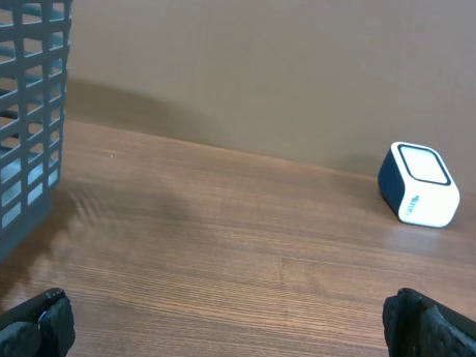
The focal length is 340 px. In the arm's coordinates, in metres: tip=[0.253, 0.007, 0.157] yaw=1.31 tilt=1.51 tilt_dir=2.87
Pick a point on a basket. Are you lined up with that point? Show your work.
Basket: pixel (3, 37)
Going straight down, the gripper lands: below the image
Offset right in the image ≈ -0.157 m
Offset up in the image ≈ 0.168 m
Image right, in the arm's axes = (cos(yaw), sin(yaw)) = (cos(1.31), sin(1.31)) = (0.258, 0.966)
Image up, in the arm's axes = (-sin(yaw), cos(yaw)) = (-0.966, 0.258)
Move = offset right · image right + offset up · image up = -0.157 · (0.258, 0.966) + 0.168 · (-0.966, 0.258) = (-0.203, -0.108) m
New position = tip + move = (0.253, 0.007) + (-0.203, -0.108) = (0.050, -0.101) m
Length of the move = √((-0.203)² + (-0.108)²) = 0.230 m
Lined up (within 0.02 m)? 0.230 ≥ 0.02, so no
